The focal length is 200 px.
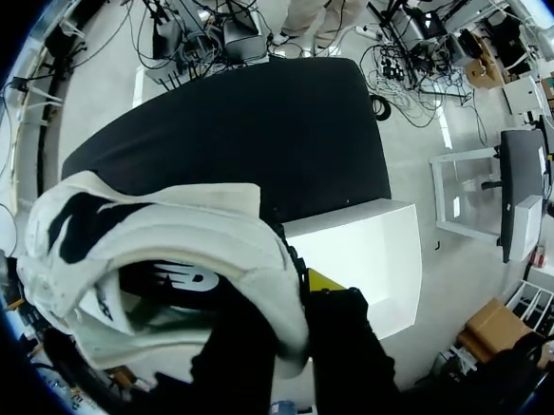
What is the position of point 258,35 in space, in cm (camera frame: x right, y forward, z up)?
(-12.0, 77.9, 92.0)

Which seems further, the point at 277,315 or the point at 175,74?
the point at 175,74

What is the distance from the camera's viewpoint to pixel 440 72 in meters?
0.932

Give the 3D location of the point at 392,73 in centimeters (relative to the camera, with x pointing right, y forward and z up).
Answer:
(83.6, 104.0, 98.3)

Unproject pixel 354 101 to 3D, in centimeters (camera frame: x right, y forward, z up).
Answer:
(18.9, 41.6, 26.2)

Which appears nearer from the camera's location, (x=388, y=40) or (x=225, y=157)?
(x=225, y=157)

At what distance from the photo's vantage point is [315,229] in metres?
0.324

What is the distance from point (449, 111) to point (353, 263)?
1730 millimetres

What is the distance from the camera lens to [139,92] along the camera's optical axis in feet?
3.810

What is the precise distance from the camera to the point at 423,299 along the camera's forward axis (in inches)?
50.84

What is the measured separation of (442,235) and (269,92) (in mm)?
1667

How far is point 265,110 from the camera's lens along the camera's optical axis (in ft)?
1.394

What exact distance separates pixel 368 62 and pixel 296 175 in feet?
4.396

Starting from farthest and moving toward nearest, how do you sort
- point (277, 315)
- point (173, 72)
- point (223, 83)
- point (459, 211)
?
1. point (459, 211)
2. point (173, 72)
3. point (223, 83)
4. point (277, 315)

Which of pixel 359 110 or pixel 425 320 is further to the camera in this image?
pixel 425 320

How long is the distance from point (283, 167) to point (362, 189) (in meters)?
0.192

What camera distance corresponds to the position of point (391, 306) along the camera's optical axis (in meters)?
0.409

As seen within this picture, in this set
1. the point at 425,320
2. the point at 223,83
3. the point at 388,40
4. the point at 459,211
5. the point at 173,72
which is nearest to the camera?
the point at 223,83

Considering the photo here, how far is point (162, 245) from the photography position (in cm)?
6.6

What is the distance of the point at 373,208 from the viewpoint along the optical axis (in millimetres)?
360

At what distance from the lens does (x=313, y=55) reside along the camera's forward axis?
1076 mm

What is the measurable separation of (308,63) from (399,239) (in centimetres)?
48.3

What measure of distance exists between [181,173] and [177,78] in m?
0.993
